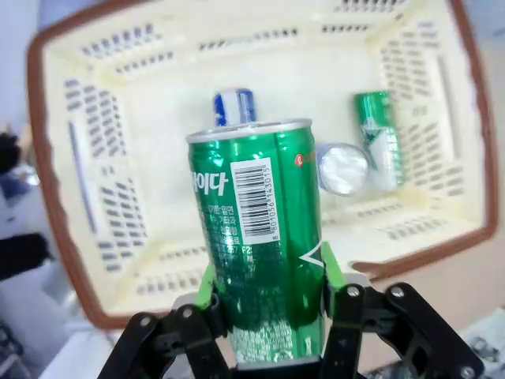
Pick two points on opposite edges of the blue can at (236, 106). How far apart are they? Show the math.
True size ≈ 5.0 cm
Endpoints: (214, 109), (255, 104)
Size in the image = √((255 - 214)² + (109 - 104)²) = 41 px
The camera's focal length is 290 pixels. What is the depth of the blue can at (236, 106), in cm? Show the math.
Depth = focal length · true size / size in the image = 290 · 5.0 / 41 = 35.4 cm
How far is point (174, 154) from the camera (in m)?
0.38
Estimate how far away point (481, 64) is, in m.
0.18
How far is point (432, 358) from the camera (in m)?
0.07
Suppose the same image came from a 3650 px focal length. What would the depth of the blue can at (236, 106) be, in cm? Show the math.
Depth = focal length · true size / size in the image = 3650 · 5.0 / 41 = 445.1 cm
